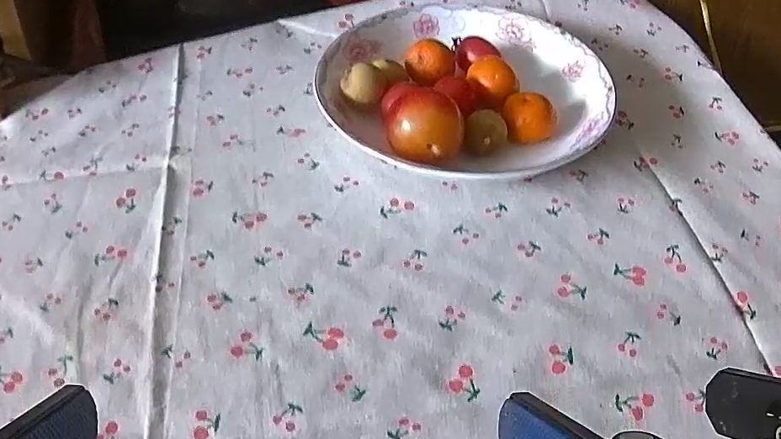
In camera coordinates, the red tomato at (422, 126) has a depth of 318 millimetres.
The red tomato at (422, 126) is approximately 40 millimetres in width.
Looking at the cherry-print cloth and the white floral plate, the one further back is the white floral plate.
